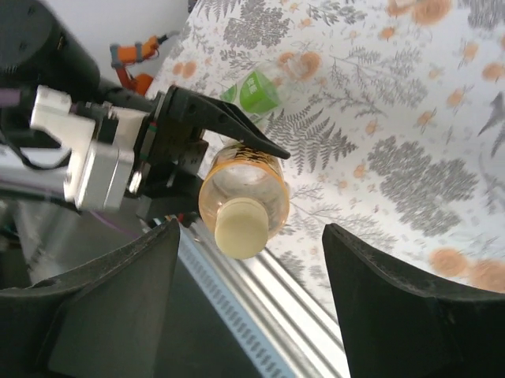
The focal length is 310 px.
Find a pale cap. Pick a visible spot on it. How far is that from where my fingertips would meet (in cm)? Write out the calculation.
Where the fingertips would meet: at (250, 227), depth ~ 14.9 cm
Pale cap: at (242, 227), depth ~ 16.9 cm
Forward = object depth - fingertip depth = 16.9 - 14.9 = 2.0 cm
Right of the fingertips ~ -0.4 cm
Down from the fingertips ~ 0.2 cm
Distance = sqrt(forward**2 + right**2 + down**2) = sqrt(2.0**2 + (-0.4)**2 + 0.2**2) = 2.0 cm
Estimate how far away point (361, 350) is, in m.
0.09
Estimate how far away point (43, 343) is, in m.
0.06
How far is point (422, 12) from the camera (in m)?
0.39
